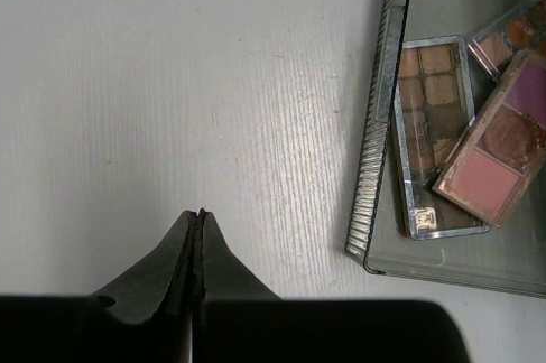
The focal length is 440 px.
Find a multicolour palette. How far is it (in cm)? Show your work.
Pixel: (501, 155)
Opposite edges: (477, 117), (545, 159)
Apparent size = √((545 - 477)² + (159 - 117)²) = 80 px
Physical size ≈ 4.8 cm
Depth = focal length · physical size / apparent size = 440 · 4.8 / 80 = 26.4 cm
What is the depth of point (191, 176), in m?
0.301
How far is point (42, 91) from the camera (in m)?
0.305
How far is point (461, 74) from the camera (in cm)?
28.8
